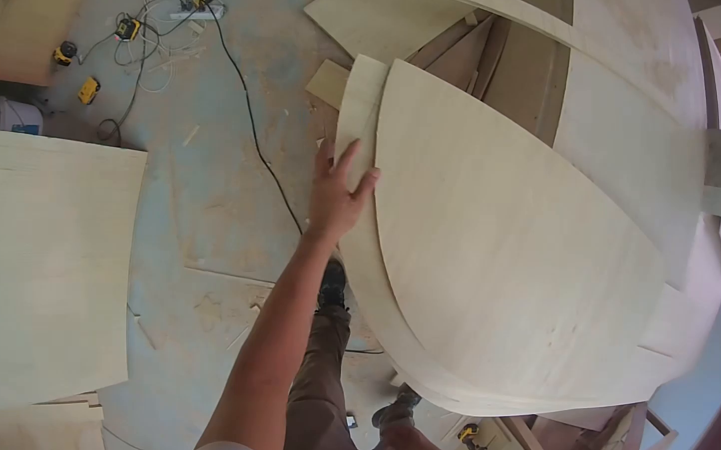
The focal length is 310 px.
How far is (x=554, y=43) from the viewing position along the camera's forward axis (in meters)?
0.625

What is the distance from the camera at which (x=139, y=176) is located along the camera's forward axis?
95.7cm

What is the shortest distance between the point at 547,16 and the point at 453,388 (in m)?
0.906

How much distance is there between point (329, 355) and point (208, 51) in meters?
1.093

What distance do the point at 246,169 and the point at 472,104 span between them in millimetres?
784

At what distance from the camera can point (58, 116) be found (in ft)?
2.704

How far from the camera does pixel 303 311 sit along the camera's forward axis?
0.397 meters

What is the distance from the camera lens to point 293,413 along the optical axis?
52.2 centimetres

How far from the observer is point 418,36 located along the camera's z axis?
3.067 ft

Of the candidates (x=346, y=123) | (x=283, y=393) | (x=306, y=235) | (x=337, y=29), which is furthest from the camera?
(x=337, y=29)

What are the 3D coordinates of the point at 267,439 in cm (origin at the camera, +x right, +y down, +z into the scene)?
(-9.3, 23.9, 26.7)

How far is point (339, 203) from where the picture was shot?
451mm

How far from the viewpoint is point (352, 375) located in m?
1.219

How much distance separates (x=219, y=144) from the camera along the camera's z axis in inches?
38.23

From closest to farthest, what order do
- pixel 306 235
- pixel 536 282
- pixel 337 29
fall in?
1. pixel 306 235
2. pixel 536 282
3. pixel 337 29

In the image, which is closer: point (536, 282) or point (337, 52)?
point (536, 282)

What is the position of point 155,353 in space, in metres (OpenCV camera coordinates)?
(-0.940, 0.631, 1.117)

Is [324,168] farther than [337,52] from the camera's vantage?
No

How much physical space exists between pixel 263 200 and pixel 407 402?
101.6 centimetres

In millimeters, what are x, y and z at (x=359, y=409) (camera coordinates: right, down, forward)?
(17, 852, 1233)

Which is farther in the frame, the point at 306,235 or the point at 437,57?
the point at 437,57

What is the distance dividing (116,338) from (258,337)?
130.4 centimetres

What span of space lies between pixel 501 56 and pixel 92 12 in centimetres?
179.2
